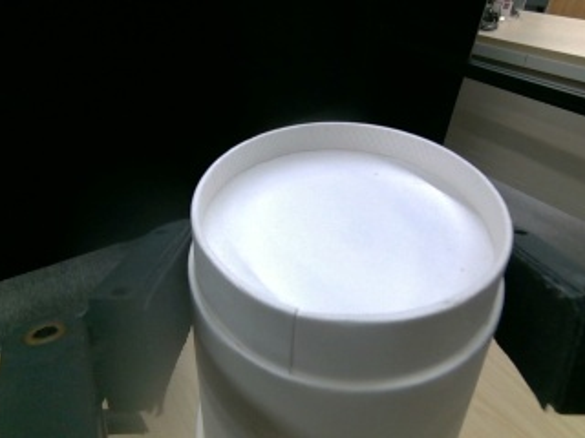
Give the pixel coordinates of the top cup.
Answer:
[342, 274]

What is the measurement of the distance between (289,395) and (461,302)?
1.23 inches

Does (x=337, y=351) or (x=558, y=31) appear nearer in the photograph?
(x=337, y=351)

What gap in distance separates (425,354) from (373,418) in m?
0.014

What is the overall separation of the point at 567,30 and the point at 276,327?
185.1 cm

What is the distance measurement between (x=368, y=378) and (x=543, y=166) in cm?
157.2

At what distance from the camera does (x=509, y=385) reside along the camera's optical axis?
1.412 feet

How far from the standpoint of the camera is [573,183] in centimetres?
129.7

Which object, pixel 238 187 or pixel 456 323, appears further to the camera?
pixel 238 187

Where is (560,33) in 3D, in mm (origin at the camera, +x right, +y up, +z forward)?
(950, 659, 1379)

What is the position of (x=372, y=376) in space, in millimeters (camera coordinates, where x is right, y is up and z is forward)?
(12, -25, 62)

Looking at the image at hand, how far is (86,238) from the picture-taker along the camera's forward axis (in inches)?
32.31

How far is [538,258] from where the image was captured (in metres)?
0.078

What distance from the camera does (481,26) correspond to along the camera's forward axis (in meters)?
1.459

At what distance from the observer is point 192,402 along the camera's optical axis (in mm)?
425

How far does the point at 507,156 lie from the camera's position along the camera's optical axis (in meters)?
1.464

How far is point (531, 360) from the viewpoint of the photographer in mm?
79

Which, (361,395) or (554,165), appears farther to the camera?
(554,165)
